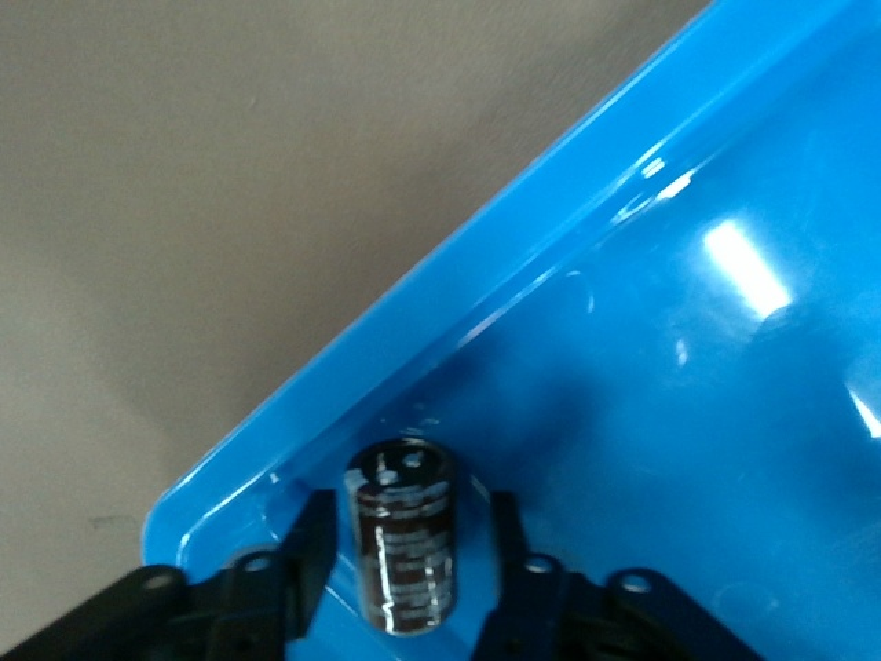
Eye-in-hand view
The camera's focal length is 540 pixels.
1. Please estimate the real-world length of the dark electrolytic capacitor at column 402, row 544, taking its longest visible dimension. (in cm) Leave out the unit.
5.3
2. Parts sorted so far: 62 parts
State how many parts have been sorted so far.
So far, 62 parts have been sorted.
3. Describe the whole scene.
A glossy blue tray with a raised rim lies at an angle on a plain greyish-brown surface, with bright light reflecting off it. Near its corner, a dark cylindrical component with pale printed markings sits between two black gripper fingers.
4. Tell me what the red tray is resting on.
The tray is actually blue, and it rests on a plain greyish-brown surface.
